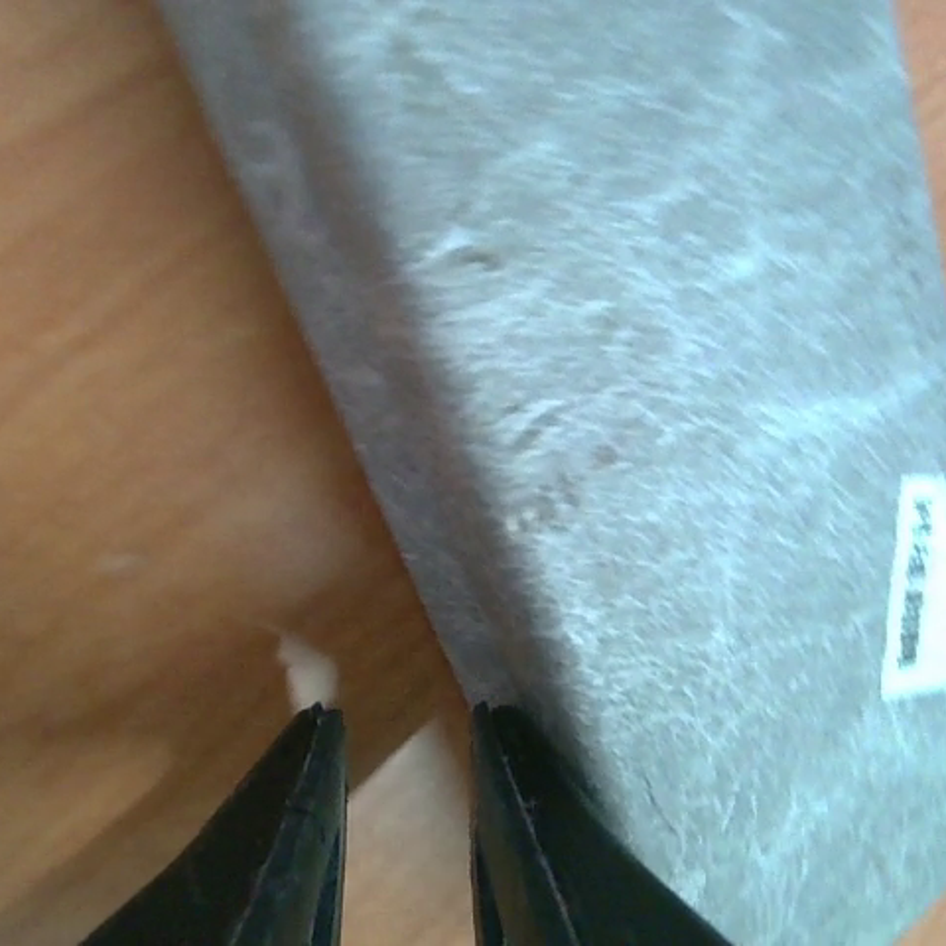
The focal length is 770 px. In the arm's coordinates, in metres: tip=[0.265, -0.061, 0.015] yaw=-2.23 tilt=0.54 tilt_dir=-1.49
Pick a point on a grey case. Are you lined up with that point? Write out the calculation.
Grey case: pixel (608, 251)
Where the gripper would land: (380, 729)
Error right in the picture ~ 0.008 m
Error up in the picture ~ 0.057 m
Picture right, in the arm's axes = (cos(yaw), sin(yaw)) = (cos(-2.23), sin(-2.23)) = (-0.612, -0.790)
Picture up, in the arm's axes = (-sin(yaw), cos(yaw)) = (0.790, -0.612)
Move = error right * picture right + error up * picture up = 0.008 * (-0.612, -0.790) + 0.057 * (0.790, -0.612) = (0.040, -0.041) m
Target = tip + move = (0.265, -0.061) + (0.040, -0.041) = (0.305, -0.102) m
Distance to move = sqrt(0.040**2 + (-0.041)**2) = 0.057 m
Lined up (within 0.02 m)? 0.057 >= 0.02, so no
